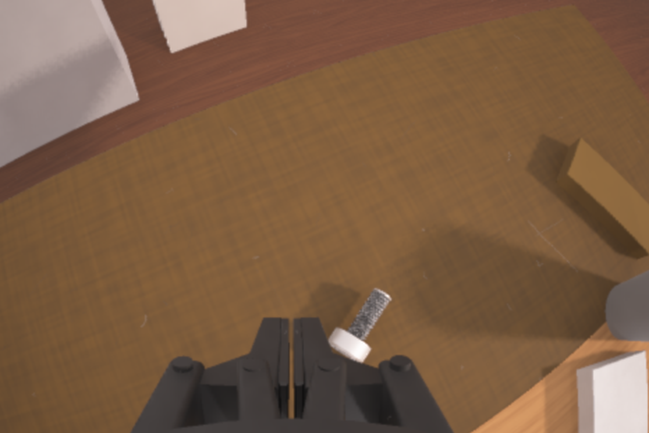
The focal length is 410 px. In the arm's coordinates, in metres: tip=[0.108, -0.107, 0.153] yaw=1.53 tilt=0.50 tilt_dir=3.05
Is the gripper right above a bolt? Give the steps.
Bolt: pixel (360, 327)
Going straight down, the gripper lands at: (283, 341)
Gap right in the picture ≈ 0.055 m
Gap up in the picture ≈ 0.009 m
Picture right, in the arm's axes = (cos(yaw), sin(yaw)) = (cos(1.53), sin(1.53)) = (0.041, 0.999)
Picture up, in the arm's axes = (-sin(yaw), cos(yaw)) = (-0.999, 0.041)
Move = gap right × picture right + gap up × picture up = 0.055 × (0.041, 0.999) + 0.009 × (-0.999, 0.041) = (-0.007, 0.055) m
Target = tip + move = (0.108, -0.107) + (-0.007, 0.055) = (0.101, -0.052) m
Length of the move = √((-0.007)² + 0.055²) = 0.055 m
Lined up (within 0.02 m)? 0.055 ≥ 0.02, so no
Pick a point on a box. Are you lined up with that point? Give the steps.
Box: pixel (612, 408)
Going straight down, the gripper lands at: (283, 341)
Gap right in the picture ≈ 0.295 m
Gap up in the picture ≈ -0.091 m
Picture right, in the arm's axes = (cos(yaw), sin(yaw)) = (cos(1.53), sin(1.53)) = (0.041, 0.999)
Picture up, in the arm's axes = (-sin(yaw), cos(yaw)) = (-0.999, 0.041)
Move = gap right × picture right + gap up × picture up = 0.295 × (0.041, 0.999) + (-0.091) × (-0.999, 0.041) = (0.103, 0.291) m
Target = tip + move = (0.108, -0.107) + (0.103, 0.291) = (0.211, 0.184) m
Length of the move = √(0.103² + 0.291²) = 0.309 m
Lined up (within 0.02 m)? 0.309 ≥ 0.02, so no
